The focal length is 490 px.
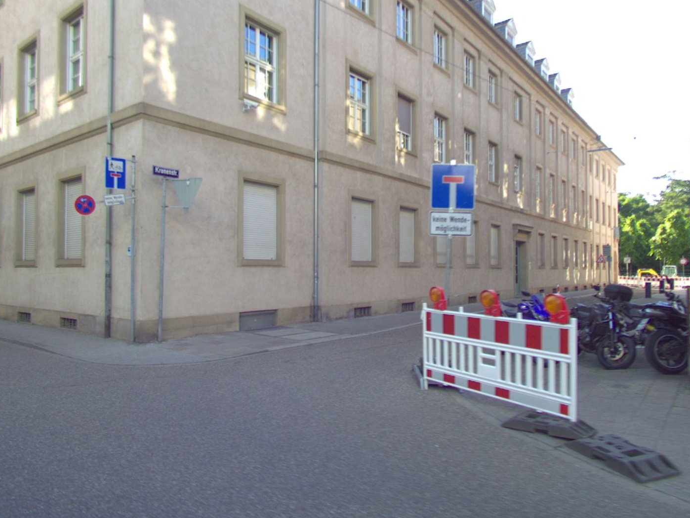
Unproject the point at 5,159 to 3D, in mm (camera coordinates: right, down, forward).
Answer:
(-10536, -2991, 15280)

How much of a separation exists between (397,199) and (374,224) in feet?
5.76

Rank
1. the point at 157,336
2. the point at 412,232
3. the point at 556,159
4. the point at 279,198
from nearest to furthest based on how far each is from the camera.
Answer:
the point at 157,336
the point at 279,198
the point at 412,232
the point at 556,159

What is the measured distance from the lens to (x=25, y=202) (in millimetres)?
14895

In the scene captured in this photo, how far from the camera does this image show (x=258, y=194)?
13.3 m

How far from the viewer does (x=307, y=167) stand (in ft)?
47.8

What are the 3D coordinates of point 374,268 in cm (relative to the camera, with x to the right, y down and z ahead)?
(101, 32, 1667)

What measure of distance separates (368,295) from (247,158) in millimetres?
6199

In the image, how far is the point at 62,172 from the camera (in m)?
12.9

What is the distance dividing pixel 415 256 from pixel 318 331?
23.8ft

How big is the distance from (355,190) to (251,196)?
4.07 m

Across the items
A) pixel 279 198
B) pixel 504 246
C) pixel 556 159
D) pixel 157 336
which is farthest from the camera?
pixel 556 159

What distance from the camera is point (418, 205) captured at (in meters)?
19.1

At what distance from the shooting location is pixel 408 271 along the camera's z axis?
1848 centimetres

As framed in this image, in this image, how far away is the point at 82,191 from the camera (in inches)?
476

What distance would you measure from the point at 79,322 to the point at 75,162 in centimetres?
387

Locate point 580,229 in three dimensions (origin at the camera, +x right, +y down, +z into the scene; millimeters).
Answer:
(18750, -2301, 39075)

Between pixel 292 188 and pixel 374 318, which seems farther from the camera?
pixel 374 318

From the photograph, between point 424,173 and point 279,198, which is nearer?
point 279,198

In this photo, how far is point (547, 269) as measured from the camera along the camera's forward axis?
106 feet

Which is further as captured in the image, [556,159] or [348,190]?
[556,159]

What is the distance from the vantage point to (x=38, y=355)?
31.5 feet

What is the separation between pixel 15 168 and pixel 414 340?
42.5 ft
